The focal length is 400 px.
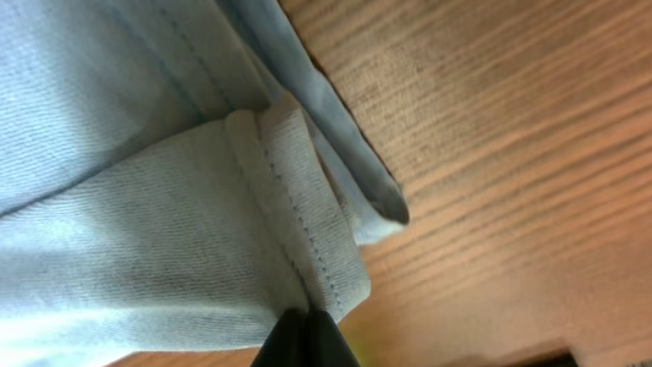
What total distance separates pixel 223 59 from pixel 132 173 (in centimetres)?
4.3

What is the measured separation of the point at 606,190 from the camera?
0.156 m

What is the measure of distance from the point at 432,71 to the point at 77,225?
0.118 metres

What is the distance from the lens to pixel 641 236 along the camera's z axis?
179 mm

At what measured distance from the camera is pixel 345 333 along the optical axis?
0.212 meters

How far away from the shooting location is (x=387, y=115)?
12.1 centimetres

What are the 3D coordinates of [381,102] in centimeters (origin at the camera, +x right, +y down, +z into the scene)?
(1.6, -2.4, 11.8)

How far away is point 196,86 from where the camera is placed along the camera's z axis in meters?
0.105

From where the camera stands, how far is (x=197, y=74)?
0.103 metres

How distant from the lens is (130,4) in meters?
0.091

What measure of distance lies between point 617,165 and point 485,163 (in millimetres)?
51

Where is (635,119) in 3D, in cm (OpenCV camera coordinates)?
(10.0, -2.1, 13.3)

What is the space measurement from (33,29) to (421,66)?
0.099 m

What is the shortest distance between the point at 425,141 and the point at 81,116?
0.335ft

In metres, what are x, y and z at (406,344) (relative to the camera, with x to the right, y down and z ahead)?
(0.046, 0.092, 0.228)

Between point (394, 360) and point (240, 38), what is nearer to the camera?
point (240, 38)

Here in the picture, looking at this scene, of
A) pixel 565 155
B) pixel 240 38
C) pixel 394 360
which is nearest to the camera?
pixel 240 38

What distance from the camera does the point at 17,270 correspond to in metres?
0.134

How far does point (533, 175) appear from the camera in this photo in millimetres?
146

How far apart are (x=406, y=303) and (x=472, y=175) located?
8.4 centimetres

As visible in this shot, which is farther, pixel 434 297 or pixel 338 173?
pixel 434 297

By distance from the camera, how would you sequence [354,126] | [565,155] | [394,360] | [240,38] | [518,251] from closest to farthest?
[240,38] → [354,126] → [565,155] → [518,251] → [394,360]
